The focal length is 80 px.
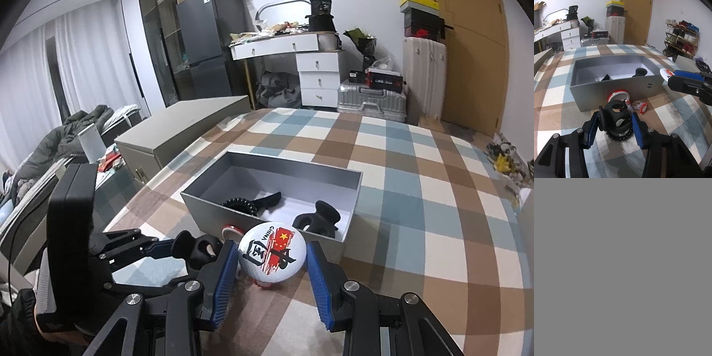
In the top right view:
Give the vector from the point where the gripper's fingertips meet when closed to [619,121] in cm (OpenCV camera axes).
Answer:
(0.7, 1.3, 0.9)

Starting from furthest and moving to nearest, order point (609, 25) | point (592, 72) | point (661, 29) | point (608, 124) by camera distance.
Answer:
point (661, 29) → point (609, 25) → point (592, 72) → point (608, 124)

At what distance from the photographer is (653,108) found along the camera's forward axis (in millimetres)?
173

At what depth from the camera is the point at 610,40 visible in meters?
1.38

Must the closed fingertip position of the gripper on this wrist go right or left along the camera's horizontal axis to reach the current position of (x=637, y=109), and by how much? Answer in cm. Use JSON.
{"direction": "right", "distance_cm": 4.2}

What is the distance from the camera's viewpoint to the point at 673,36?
107.2 centimetres

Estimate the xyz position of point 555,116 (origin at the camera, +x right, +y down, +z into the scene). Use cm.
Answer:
(-13.5, 5.4, 12.3)

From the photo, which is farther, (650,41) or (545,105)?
(650,41)

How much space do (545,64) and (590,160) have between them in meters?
0.43

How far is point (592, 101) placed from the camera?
0.14 meters

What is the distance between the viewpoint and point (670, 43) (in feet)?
3.95

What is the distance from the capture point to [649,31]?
1882 mm

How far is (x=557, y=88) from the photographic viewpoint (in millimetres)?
177

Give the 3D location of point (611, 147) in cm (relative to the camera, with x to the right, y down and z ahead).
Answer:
(-1.6, 9.1, 10.6)

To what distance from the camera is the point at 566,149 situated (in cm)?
8.5

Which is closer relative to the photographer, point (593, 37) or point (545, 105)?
point (545, 105)

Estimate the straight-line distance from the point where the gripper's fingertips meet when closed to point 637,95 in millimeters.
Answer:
66

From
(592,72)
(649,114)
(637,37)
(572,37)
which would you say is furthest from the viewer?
(637,37)

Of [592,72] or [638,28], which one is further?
[638,28]

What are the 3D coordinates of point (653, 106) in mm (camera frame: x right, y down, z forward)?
(69, 37, 179)

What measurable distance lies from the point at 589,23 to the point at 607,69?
5.580 ft

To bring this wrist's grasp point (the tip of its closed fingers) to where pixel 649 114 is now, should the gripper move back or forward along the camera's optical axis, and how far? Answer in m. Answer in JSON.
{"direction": "forward", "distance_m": 0.033}

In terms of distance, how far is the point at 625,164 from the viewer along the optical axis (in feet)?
0.29

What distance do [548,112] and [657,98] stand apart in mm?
258

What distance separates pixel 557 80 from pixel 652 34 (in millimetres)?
2416

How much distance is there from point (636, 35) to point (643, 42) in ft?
1.07

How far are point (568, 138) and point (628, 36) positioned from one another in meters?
2.30
